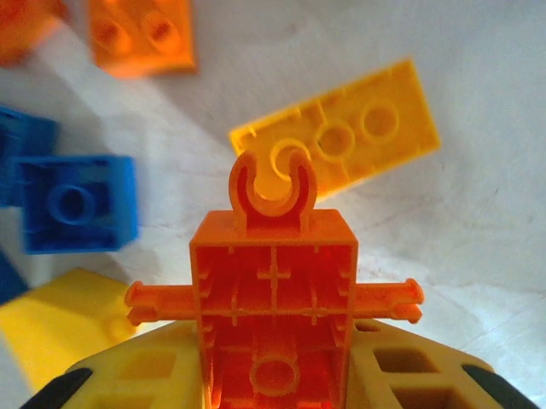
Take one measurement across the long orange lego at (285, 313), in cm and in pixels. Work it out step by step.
Physical span ≈ 4.7 cm
Edges: (203, 221), (346, 381)
Span in the image = √((346 − 203)² + (381 − 221)²) = 215 px
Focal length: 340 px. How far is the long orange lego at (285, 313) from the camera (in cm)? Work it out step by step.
Depth = focal length × physical span ÷ span in the image = 340 × 4.7 ÷ 215 = 7.4 cm
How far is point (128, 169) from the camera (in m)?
0.117
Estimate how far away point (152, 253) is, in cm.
13.4
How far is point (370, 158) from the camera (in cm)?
11.2
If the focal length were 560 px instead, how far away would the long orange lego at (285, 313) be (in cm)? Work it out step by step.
Depth = focal length × physical span ÷ span in the image = 560 × 4.7 ÷ 215 = 12.2 cm
